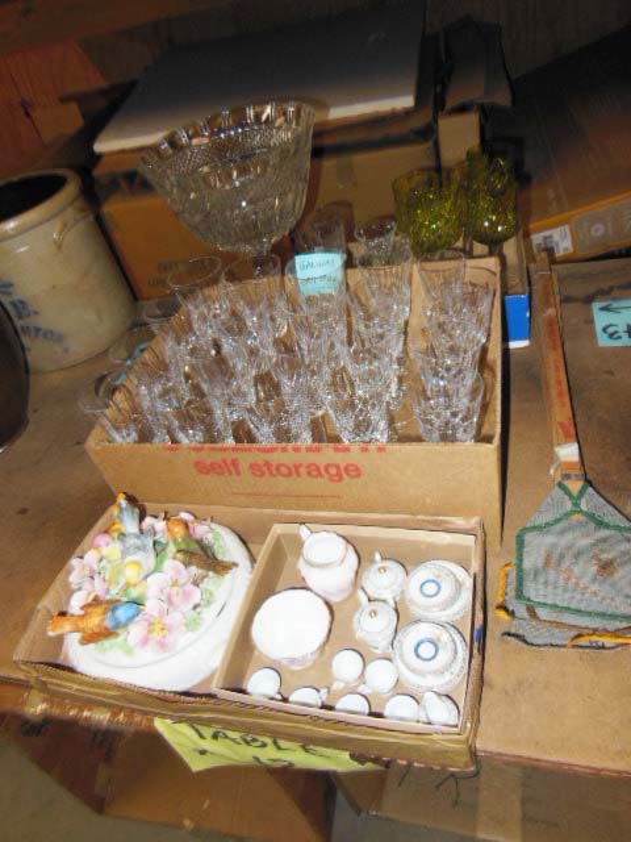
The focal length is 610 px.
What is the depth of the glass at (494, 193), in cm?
96.2
